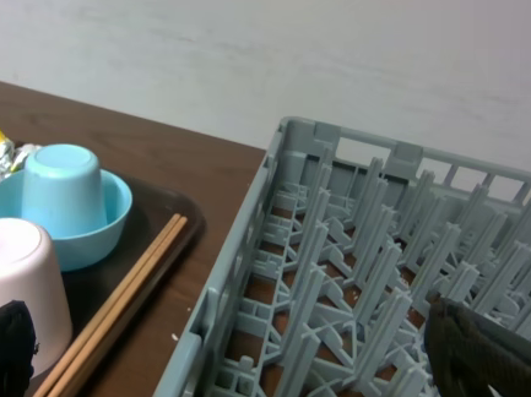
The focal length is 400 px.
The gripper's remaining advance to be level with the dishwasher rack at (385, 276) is 18 centimeters.
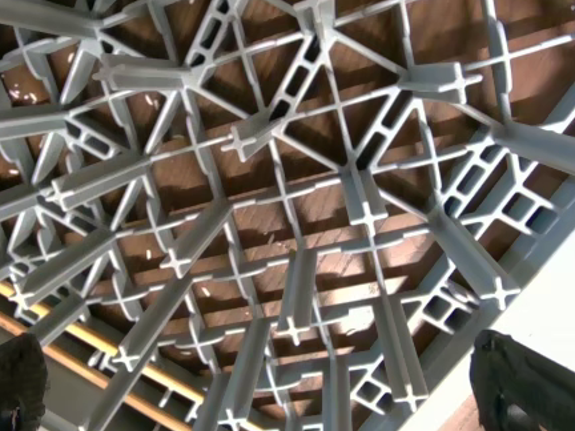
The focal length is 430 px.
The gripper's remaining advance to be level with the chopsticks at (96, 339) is 14 centimeters.
